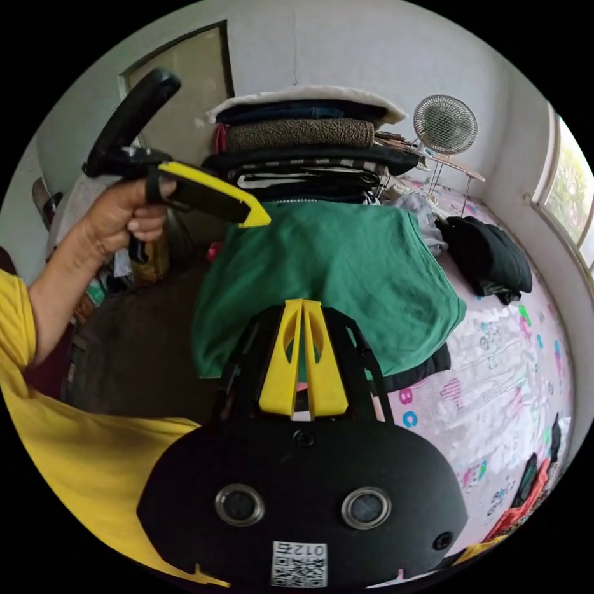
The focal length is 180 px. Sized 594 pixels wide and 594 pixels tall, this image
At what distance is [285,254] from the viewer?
24.5cm

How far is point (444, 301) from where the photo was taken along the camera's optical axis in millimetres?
200

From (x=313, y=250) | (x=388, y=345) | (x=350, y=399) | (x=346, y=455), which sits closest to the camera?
(x=346, y=455)

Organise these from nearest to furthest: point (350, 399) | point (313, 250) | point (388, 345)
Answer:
point (350, 399) → point (388, 345) → point (313, 250)

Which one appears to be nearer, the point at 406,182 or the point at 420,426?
the point at 420,426

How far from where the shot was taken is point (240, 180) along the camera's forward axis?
1.371 ft

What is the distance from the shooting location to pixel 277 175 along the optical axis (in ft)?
1.343

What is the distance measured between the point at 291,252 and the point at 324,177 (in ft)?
0.949

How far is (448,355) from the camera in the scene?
38.4 cm

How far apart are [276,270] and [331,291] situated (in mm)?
77

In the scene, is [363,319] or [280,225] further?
[280,225]

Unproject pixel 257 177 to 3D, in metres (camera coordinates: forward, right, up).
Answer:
(0.417, -0.106, 0.324)

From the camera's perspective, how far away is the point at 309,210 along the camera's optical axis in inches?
11.70

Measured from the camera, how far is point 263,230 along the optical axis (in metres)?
0.285

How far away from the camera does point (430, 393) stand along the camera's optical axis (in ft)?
1.141

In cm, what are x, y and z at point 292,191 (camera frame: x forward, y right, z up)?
(42.1, -1.3, 27.5)

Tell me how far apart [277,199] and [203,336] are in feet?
1.265

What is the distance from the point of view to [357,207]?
0.311 meters

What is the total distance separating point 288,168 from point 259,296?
0.368 m

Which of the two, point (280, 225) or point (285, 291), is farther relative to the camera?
point (280, 225)

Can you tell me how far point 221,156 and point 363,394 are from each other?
0.584 metres

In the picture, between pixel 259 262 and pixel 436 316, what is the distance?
0.254 m

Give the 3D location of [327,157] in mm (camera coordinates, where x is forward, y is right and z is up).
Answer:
(344, 70, 327)
